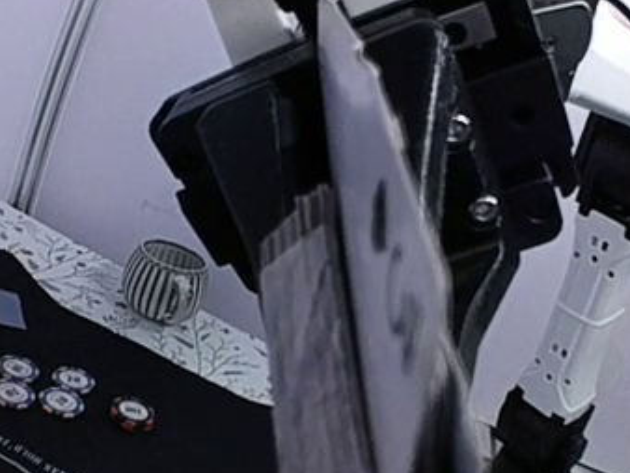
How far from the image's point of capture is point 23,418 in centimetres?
45.7

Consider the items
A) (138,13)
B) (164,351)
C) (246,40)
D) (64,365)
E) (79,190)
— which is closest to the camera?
(246,40)

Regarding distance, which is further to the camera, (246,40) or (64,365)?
(64,365)

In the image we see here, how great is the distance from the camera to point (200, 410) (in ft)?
1.91

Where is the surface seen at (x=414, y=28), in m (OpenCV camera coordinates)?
(0.020, -0.042, 0.124)

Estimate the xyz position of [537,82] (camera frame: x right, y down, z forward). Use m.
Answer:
(0.053, -0.037, 0.142)

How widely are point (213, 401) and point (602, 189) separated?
1.339 feet

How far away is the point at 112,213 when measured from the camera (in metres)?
0.92

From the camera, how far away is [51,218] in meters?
0.95

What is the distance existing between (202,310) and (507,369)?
1.345ft

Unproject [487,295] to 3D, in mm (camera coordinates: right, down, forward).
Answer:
(36, 12, 129)

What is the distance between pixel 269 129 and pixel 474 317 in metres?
0.06

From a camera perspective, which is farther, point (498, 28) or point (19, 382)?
point (19, 382)

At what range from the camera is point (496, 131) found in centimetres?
14.8

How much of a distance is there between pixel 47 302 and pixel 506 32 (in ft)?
2.04

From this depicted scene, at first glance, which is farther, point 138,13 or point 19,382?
point 138,13

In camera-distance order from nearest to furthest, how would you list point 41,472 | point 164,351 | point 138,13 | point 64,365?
point 41,472
point 64,365
point 164,351
point 138,13

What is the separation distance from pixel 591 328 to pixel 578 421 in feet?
0.34

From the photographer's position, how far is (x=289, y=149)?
0.12 meters

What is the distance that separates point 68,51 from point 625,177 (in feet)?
2.57

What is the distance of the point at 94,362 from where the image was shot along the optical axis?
0.58 m

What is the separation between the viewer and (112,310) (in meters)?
0.71

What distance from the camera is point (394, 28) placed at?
0.13 m
